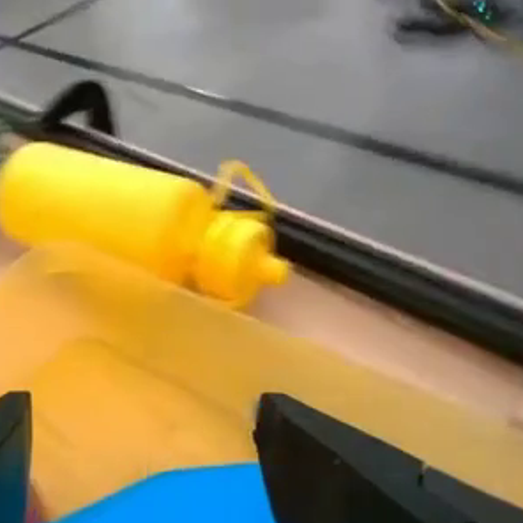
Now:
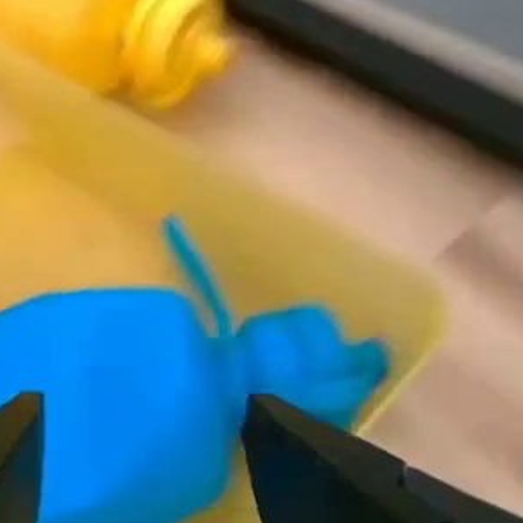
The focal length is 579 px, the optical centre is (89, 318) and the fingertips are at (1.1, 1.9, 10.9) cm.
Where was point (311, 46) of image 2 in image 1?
[342, 273]
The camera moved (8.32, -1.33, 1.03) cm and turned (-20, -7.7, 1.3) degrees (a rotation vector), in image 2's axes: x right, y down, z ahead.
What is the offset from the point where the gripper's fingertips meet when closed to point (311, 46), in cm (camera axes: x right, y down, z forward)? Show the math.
In image 1: (342, 273)
Lens distortion: small
With the camera's turn undone = (342, 273) rotated by (20, 7.7, -1.3) degrees = (470, 34)
Parallax in x = 470 - 311 = 159 px
Pixels from centre = 470 - 89 = 381 px
Depth = (focal length * move right - pixels from centre * move ahead) / parallax = (579 * 8.32 - 381 * 1.03) / 159 = (4817.28 - 392.43) / 159 = 4424.85 / 159 = 27.8 cm
Right of the camera ≈ 10.8 cm
Down from the camera ≈ -13.3 cm
From the fingertips = (right, down, depth) - fingertips = (10.8, -13.3, 27.8) - (1.1, 1.9, 10.9) = (9.7, -15.2, 16.9) cm
Between the fingers? no
